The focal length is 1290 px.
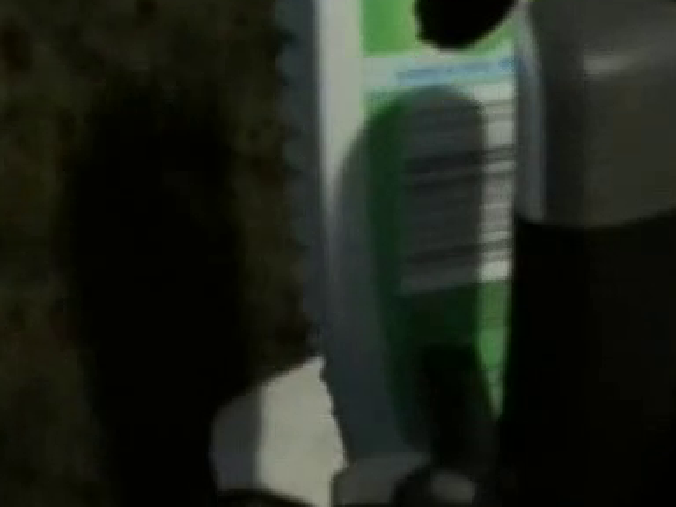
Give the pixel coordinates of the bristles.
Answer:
(296, 16)

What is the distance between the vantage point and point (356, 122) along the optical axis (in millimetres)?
156

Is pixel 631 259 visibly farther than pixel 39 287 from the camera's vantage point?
No

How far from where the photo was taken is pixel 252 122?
0.271 meters

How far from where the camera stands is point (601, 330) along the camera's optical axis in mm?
132

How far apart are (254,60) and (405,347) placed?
11.7 centimetres

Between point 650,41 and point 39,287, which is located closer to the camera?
point 650,41

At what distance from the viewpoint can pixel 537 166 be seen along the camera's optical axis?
0.419 ft

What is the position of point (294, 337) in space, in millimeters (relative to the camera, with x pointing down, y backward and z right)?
(19, -291, -10)

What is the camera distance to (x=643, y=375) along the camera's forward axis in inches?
5.35

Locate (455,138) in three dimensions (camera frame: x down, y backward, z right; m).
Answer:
(-0.014, -0.161, 0.014)

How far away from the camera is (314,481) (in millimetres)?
303

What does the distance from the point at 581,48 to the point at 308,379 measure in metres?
0.182

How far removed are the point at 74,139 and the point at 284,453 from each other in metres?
0.093

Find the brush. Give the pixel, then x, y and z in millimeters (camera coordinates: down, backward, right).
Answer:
(433, 173), at (-10, -161, 12)

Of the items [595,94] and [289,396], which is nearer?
[595,94]

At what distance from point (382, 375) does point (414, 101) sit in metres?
0.037

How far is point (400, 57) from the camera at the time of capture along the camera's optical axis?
156mm

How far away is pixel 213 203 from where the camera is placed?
0.876ft
